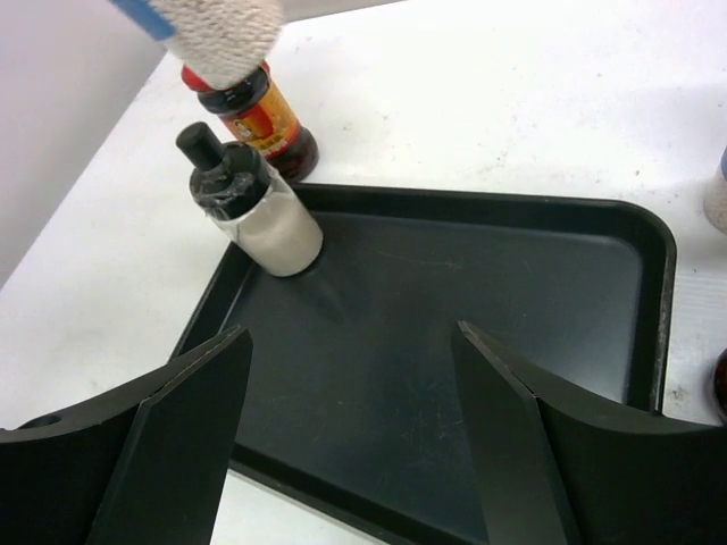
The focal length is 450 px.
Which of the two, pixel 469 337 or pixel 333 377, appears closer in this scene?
pixel 469 337

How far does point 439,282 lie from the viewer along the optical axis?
338mm

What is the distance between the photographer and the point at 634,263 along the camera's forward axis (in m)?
0.291

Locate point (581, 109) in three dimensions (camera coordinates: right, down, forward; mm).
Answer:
(179, -138, 367)

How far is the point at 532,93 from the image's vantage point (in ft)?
1.294

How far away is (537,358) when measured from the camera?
0.285 m

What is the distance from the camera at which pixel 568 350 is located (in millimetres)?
280

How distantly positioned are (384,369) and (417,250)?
100mm

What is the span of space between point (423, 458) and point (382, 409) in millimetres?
43

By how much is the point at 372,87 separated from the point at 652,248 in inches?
12.84

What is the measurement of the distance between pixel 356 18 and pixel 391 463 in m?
0.526

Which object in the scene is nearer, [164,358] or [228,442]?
[228,442]

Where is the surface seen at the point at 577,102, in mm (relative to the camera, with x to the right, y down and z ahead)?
(178, -146, 371)

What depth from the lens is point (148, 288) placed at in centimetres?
46.1

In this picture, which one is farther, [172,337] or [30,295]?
[30,295]

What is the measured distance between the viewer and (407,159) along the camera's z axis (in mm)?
412

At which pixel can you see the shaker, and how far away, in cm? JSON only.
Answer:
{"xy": [270, 221], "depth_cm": 33.9}

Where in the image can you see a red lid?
(193, 80)

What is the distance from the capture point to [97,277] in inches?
19.86
